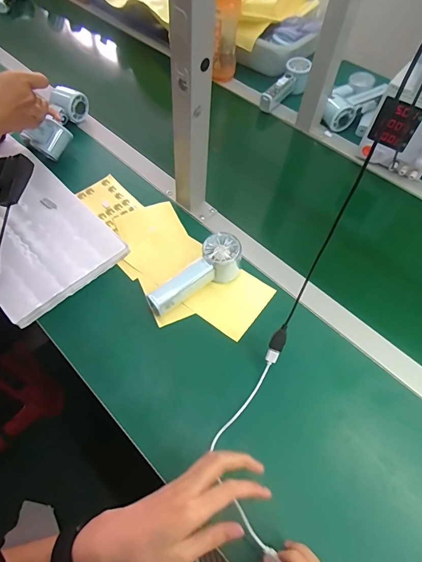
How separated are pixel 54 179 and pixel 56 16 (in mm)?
1266

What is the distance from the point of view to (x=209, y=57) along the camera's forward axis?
16.89 inches

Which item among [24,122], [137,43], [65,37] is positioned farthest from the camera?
[65,37]

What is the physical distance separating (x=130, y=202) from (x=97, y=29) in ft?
3.502

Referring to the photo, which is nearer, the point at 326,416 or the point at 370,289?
the point at 326,416

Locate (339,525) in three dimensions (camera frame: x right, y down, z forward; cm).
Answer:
(14.0, 26.8, 40.2)

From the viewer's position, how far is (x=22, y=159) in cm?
46.8

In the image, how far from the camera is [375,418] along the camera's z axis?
455 mm

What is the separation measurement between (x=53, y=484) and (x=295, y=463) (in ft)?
3.002

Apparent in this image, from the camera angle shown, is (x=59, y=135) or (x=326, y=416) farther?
(x=59, y=135)

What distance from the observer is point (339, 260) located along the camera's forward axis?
32.77 inches

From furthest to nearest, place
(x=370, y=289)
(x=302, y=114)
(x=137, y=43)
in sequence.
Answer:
(x=137, y=43) > (x=370, y=289) > (x=302, y=114)

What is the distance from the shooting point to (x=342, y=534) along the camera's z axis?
1.306 feet

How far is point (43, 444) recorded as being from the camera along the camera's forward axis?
40.89 inches

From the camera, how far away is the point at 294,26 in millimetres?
860

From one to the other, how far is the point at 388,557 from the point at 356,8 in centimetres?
77.0

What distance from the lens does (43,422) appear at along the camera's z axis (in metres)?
1.038

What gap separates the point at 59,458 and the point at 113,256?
0.819 meters

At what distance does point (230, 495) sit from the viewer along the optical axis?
1.099ft

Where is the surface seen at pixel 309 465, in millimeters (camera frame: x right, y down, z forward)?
(115, 217, 430)

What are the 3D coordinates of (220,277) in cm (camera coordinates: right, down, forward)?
(1.4, -0.5, 53.1)

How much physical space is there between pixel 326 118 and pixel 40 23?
4.270 ft

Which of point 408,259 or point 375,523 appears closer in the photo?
point 375,523
